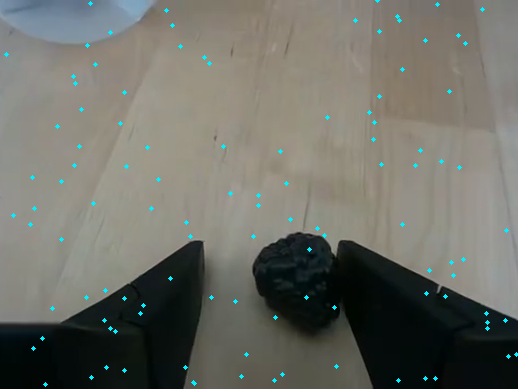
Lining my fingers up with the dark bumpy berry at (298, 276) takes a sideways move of 7 mm to the right.
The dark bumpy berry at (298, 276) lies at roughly 88 mm from the camera.
